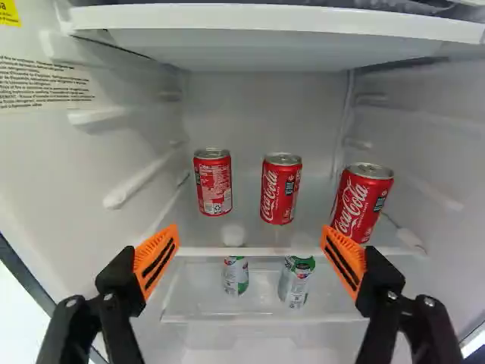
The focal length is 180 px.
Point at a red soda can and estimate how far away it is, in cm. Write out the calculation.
Location: (211, 161)
Opposite edges: (196, 182), (231, 181)
Size in the image = √((231 − 196)² + (182 − 181)²) = 35 px
Physical size ≈ 5.4 cm
Distance from the camera = focal length × physical size ÷ size in the image = 180 × 5.4 ÷ 35 = 27.8 cm
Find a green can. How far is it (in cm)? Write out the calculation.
Location: (298, 268)
Opposite edges: (280, 277), (308, 283)
Size in the image = √((308 − 280)² + (283 − 277)²) = 29 px
Physical size ≈ 4.8 cm
Distance from the camera = focal length × physical size ÷ size in the image = 180 × 4.8 ÷ 29 = 29.8 cm
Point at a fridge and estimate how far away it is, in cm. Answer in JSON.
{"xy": [115, 90], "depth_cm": 20.3}
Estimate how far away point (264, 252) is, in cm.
24.4
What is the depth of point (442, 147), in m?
0.219
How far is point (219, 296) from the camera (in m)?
0.365
